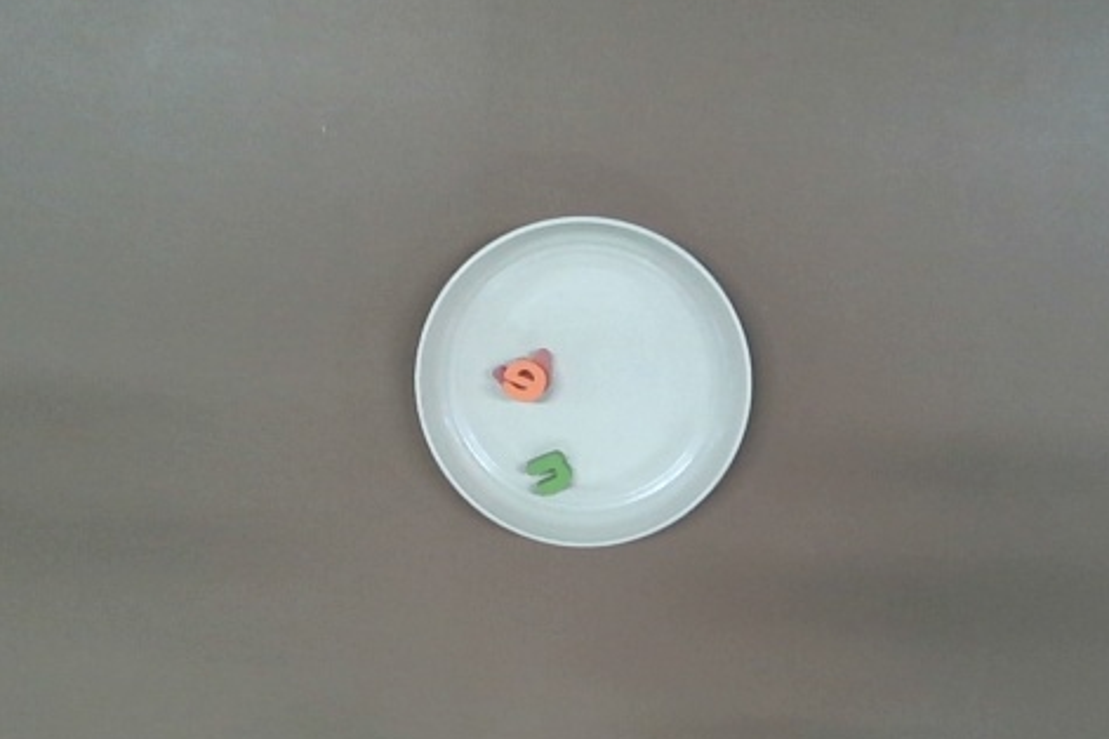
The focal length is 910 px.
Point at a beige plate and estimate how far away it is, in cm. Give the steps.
Pixel: (660, 337)
Edges: (415, 382), (752, 382)
Size in the image = 752 − 415 = 337 px
Actual size ≈ 19.9 cm
Depth = focal length × actual size ÷ size in the image = 910 × 19.9 ÷ 337 = 53.7 cm
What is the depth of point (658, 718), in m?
0.62
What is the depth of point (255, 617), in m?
0.61
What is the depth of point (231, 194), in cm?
53.4
